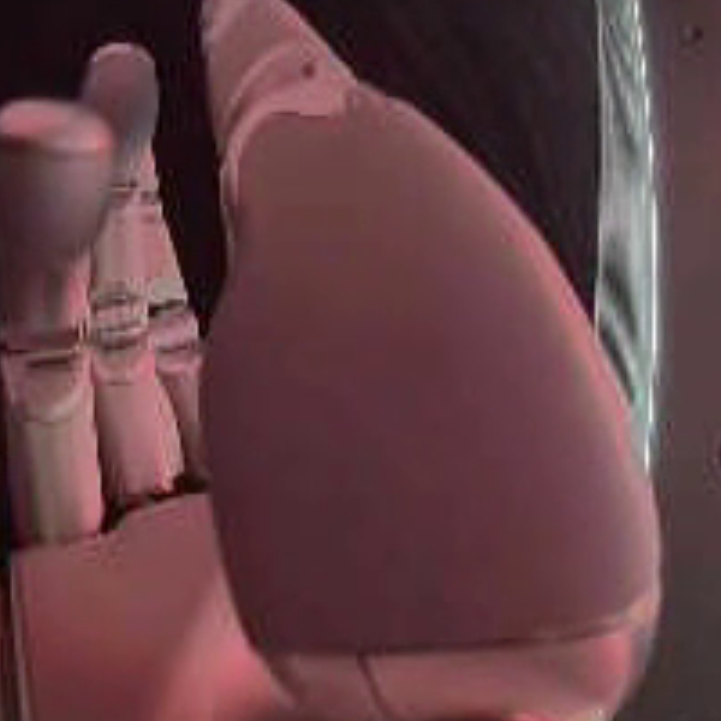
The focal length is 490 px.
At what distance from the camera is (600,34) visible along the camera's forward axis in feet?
7.366

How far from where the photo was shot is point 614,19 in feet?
7.130

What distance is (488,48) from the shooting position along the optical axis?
53.77 inches

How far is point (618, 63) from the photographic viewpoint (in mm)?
2119

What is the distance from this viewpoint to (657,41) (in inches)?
75.76

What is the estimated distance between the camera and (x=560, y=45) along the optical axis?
180.5cm
